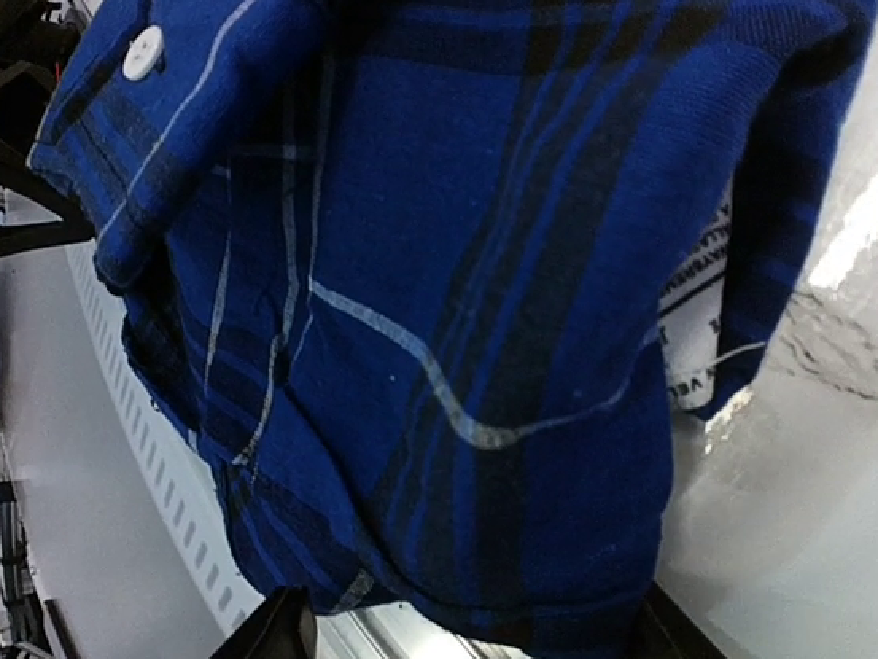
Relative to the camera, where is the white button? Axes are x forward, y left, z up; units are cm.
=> (8.9, 6.1, 5.8)
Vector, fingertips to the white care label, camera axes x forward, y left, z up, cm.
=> (-1.5, -3.6, 5.7)
